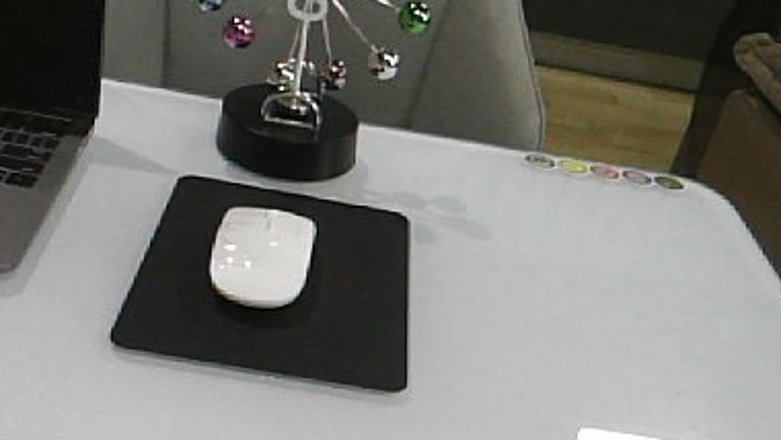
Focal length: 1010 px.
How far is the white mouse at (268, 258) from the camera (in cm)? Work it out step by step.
Actual span ≈ 5.8 cm
Edges: (212, 247), (309, 266)
Span in the image = √((309 − 212)² + (266 − 247)²) = 99 px
Depth = focal length × actual span ÷ span in the image = 1010 × 5.8 ÷ 99 = 59.2 cm
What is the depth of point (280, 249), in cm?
60.6
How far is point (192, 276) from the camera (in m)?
0.606
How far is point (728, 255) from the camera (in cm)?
76.6
